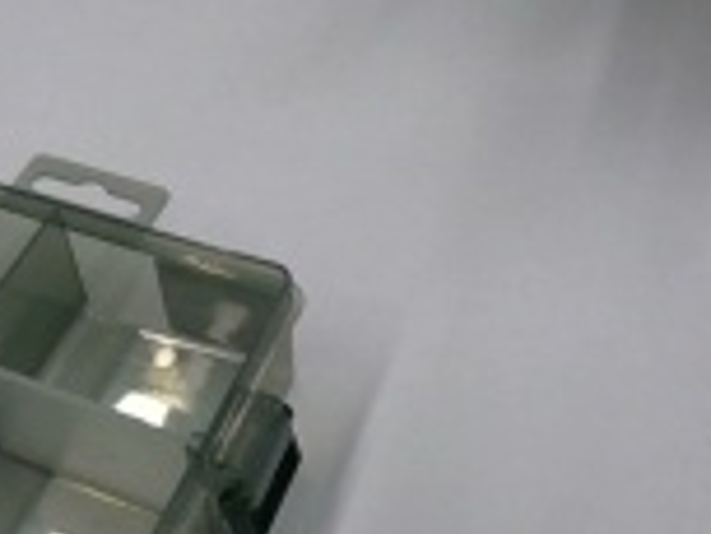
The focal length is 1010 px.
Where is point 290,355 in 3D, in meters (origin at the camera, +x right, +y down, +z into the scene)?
(-0.017, 0.022, 0.246)

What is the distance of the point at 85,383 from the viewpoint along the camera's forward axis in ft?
0.853

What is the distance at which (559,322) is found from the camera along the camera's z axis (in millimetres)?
275

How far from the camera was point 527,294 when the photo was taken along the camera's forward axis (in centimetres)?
28.2

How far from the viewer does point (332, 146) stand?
1.055ft

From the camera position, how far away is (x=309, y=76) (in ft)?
1.132

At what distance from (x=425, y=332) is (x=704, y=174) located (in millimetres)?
103

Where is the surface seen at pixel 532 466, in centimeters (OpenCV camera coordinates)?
(4.1, 4.8, 24.7)

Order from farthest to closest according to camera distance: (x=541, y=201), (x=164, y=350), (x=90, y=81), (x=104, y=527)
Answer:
(x=90, y=81)
(x=541, y=201)
(x=164, y=350)
(x=104, y=527)

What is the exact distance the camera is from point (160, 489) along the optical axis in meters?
0.225

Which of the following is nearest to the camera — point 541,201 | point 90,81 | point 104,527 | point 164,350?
point 104,527

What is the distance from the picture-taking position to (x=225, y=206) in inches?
11.98

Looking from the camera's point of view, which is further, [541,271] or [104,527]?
[541,271]

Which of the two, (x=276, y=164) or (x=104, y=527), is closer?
(x=104, y=527)

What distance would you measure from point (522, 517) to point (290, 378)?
6.5 centimetres

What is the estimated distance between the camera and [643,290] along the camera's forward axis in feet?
0.927

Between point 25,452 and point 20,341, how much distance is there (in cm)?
2.8

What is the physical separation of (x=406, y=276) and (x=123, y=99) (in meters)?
0.122

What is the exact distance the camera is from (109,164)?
31.7cm

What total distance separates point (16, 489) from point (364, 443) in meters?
0.087

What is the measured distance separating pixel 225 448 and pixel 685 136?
18.9 centimetres

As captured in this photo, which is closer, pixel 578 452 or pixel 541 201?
pixel 578 452

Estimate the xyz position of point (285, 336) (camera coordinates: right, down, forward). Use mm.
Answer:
(-17, 16, 231)
